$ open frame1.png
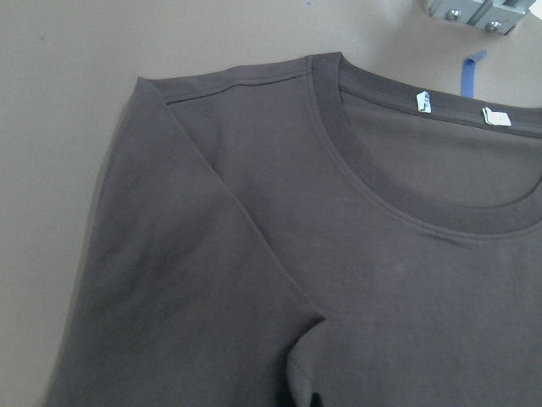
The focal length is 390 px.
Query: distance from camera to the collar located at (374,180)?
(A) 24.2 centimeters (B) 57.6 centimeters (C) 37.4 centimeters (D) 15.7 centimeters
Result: A
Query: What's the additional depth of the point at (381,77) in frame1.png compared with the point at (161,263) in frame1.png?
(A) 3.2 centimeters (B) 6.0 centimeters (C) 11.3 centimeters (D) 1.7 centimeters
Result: B
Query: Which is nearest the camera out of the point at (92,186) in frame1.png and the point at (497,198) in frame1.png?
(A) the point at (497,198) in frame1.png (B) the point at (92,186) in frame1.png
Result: B
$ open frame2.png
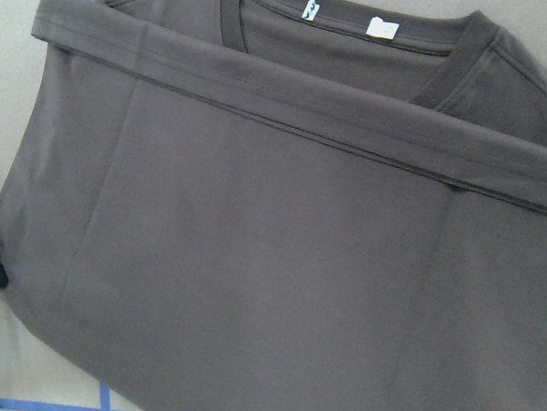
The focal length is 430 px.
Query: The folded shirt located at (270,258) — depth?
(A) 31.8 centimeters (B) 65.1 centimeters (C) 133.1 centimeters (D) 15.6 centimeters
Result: A
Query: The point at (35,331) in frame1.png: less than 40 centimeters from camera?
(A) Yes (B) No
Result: A
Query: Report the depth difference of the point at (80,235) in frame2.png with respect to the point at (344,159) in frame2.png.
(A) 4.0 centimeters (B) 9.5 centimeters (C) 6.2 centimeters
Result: C
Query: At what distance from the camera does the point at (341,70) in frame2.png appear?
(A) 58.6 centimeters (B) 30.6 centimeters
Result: B
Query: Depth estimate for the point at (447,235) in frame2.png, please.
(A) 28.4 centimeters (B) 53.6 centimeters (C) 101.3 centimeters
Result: A
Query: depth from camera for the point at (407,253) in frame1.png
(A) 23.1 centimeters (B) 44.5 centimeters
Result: A
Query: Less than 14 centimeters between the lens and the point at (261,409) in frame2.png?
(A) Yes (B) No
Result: B
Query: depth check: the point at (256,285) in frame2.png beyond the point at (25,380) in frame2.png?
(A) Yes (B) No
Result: B
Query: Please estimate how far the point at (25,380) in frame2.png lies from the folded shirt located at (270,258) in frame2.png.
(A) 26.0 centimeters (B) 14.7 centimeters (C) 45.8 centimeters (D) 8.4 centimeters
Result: A
